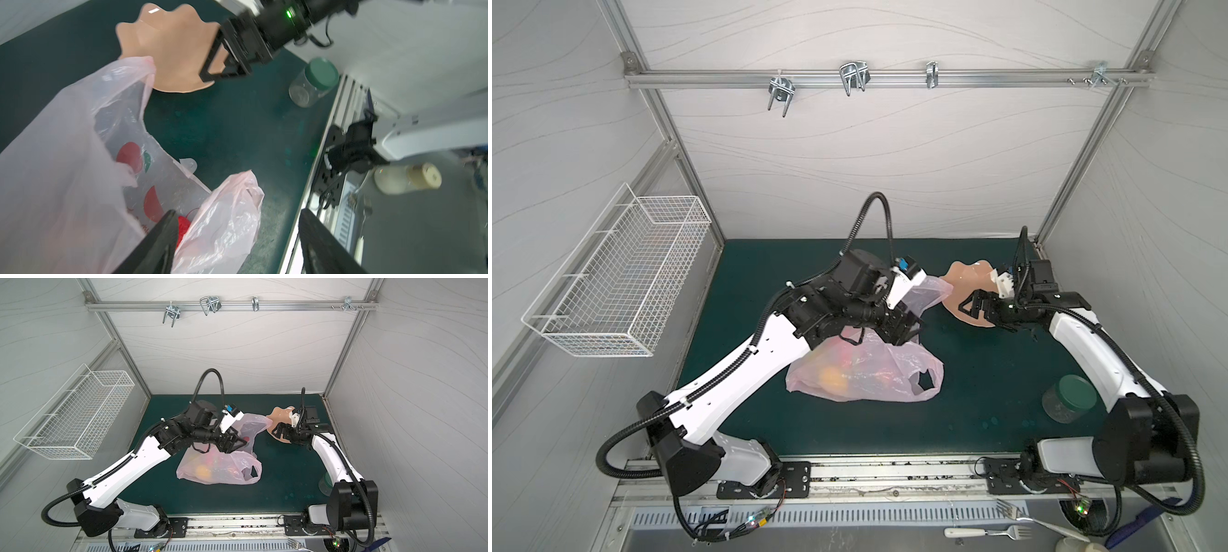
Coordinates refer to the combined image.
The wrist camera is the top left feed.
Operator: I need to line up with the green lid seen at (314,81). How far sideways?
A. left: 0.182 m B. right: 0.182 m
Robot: B
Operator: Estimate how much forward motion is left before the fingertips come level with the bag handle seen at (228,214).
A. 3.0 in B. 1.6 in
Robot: A
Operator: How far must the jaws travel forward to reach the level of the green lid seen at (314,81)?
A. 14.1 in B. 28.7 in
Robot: A
